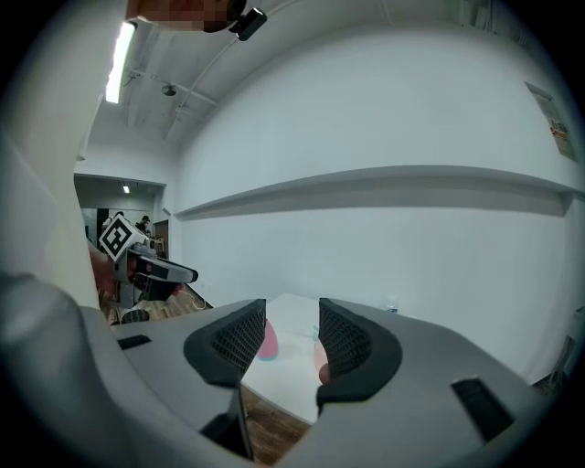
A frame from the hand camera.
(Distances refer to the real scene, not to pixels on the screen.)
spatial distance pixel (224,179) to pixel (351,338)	1.44 metres
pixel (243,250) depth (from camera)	1.26 metres
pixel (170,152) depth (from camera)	2.34 metres
